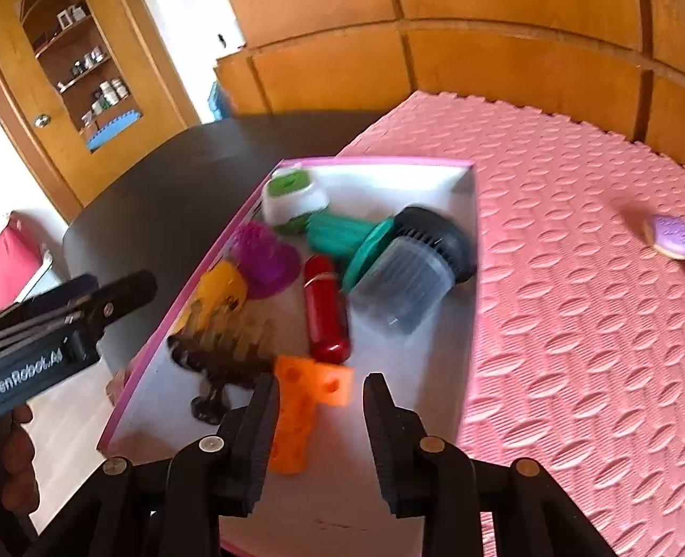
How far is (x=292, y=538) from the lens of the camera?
12.2 centimetres

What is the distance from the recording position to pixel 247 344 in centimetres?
16.0

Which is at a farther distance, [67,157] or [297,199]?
[67,157]

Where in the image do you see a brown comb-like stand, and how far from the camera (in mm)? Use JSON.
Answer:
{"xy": [221, 360], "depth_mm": 147}

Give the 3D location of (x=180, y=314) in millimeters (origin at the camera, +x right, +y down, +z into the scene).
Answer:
(-113, 25, 209)

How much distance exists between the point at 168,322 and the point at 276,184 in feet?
0.447

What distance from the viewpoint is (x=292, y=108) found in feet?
2.216

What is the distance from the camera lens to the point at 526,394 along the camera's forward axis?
15.3cm

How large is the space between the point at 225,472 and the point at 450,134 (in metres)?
0.398

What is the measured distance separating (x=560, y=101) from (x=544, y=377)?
42.3cm

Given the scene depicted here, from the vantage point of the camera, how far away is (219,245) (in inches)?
9.64

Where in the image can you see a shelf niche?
(77, 68)

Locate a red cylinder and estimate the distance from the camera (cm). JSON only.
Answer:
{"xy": [324, 307], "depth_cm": 18.6}

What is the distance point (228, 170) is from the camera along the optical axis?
488 mm

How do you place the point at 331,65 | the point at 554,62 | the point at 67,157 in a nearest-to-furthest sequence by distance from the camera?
the point at 554,62, the point at 331,65, the point at 67,157

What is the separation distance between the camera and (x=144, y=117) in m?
1.489

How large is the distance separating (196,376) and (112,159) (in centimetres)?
186.0

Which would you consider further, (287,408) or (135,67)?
(135,67)

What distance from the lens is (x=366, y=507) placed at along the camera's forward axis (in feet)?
0.423

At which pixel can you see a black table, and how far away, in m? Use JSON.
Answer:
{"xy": [168, 190], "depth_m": 0.525}

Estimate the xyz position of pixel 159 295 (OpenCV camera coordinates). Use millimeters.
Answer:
(-188, 16, 299)

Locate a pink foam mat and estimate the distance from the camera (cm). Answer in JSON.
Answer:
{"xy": [594, 349], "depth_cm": 15.7}

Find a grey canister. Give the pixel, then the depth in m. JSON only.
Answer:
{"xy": [413, 270], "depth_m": 0.167}
